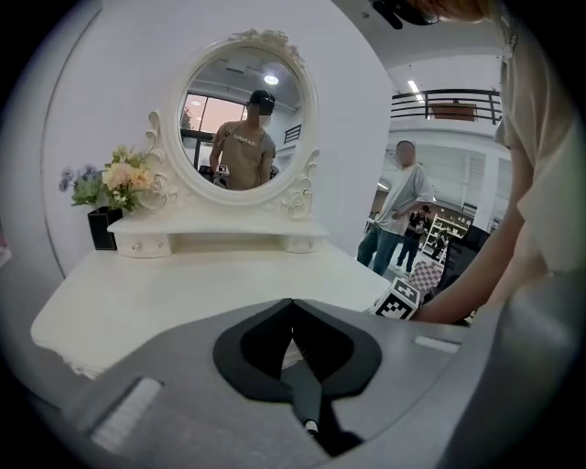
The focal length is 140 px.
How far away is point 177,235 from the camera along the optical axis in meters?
0.380

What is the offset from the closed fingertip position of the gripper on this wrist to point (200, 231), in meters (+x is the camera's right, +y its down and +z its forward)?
(-0.265, -0.052, 0.236)

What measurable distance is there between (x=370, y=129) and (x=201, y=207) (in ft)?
3.293

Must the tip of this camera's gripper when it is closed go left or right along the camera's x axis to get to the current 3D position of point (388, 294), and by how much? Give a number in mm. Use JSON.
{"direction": "right", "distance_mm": 170}

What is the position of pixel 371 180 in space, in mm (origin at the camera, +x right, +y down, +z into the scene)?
(542, -346, 849)

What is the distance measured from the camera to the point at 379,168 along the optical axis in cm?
85.4

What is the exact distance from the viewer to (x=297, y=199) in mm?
583

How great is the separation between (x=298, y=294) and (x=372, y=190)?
0.911 m

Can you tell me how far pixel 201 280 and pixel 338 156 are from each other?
75.0cm

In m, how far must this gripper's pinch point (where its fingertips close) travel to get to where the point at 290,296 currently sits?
0.236

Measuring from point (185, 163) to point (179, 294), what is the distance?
387mm

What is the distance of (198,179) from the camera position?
1.276 ft

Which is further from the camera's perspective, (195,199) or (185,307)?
(195,199)

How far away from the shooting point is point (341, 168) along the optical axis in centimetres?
66.7

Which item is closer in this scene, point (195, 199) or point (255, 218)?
point (195, 199)

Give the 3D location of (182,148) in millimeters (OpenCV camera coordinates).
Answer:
(-356, -267, 337)

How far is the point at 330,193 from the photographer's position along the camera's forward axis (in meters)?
0.683

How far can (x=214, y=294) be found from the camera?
0.879ft

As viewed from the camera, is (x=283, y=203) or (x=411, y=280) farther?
(x=411, y=280)

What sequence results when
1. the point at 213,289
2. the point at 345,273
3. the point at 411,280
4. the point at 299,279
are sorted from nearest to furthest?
the point at 213,289 < the point at 299,279 < the point at 345,273 < the point at 411,280

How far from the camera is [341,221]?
80.8 cm

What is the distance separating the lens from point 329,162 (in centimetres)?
61.2

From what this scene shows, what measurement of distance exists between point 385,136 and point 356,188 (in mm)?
514

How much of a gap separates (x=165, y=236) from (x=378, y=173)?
1.209 meters

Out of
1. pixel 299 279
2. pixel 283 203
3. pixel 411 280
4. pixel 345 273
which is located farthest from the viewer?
pixel 411 280

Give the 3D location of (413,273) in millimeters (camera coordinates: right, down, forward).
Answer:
(2530, 893, 2286)

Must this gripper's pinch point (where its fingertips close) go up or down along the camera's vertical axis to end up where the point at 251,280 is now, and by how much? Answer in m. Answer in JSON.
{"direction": "down", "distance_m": 0.078}
